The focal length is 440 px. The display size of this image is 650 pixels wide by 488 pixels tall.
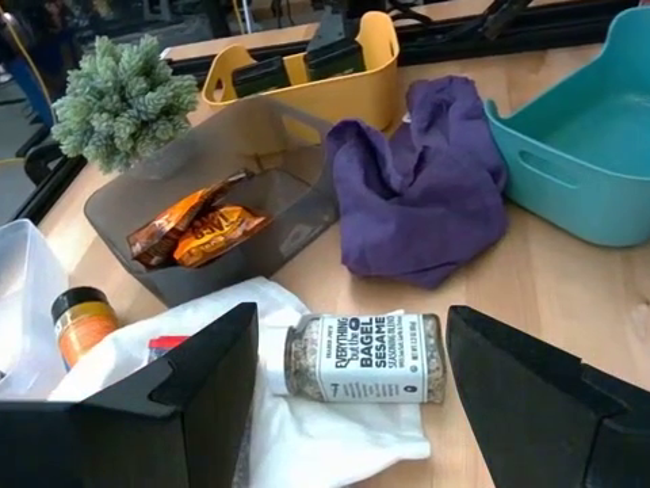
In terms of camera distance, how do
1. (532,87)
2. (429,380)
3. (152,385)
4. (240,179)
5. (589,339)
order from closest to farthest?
(152,385)
(429,380)
(589,339)
(240,179)
(532,87)

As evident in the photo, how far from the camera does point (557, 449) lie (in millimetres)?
66

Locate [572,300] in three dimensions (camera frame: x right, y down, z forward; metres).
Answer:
(0.170, 0.039, 0.310)

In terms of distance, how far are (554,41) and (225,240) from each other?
1.508 ft

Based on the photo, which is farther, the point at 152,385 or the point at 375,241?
the point at 375,241

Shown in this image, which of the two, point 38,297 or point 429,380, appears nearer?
point 429,380

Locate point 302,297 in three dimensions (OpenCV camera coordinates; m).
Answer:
(-0.019, 0.043, 0.356)

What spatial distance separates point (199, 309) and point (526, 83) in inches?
16.83

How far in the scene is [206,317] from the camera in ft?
1.002

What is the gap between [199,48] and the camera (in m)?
0.753

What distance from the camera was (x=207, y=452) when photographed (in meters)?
0.068

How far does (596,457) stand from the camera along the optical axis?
5.9cm

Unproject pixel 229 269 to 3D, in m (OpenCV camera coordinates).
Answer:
(-0.074, 0.019, 0.332)

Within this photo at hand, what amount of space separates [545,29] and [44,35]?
9.253 ft

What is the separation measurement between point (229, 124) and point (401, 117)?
0.618ft

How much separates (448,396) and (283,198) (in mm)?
247

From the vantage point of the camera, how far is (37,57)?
2.347m

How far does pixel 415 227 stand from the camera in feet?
1.027

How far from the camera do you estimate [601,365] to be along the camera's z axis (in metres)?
0.276

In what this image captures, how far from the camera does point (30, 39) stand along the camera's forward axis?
2.271m

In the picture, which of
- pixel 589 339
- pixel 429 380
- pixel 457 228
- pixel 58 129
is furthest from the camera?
pixel 58 129

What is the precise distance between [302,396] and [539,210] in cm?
23.2
